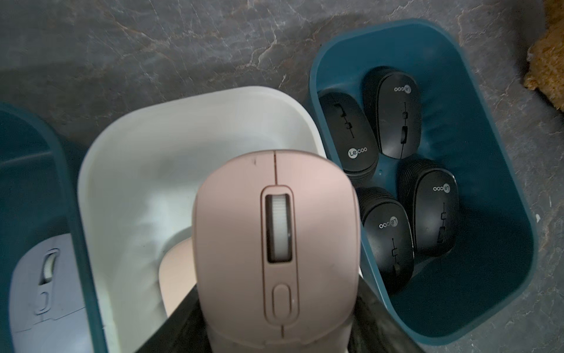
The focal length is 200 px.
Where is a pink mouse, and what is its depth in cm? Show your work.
Position in the image: (275, 238)
Edges: (193, 251), (359, 251)
Size in the image = 359 − 193 = 166 px
Actual size ≈ 5.1 cm
Depth = focal length × actual size / size in the image = 200 × 5.1 / 166 = 6.1 cm
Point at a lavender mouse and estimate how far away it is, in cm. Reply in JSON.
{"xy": [46, 289], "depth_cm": 13.4}
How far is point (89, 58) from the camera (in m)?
0.192
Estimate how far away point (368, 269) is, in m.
0.144
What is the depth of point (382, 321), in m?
0.061
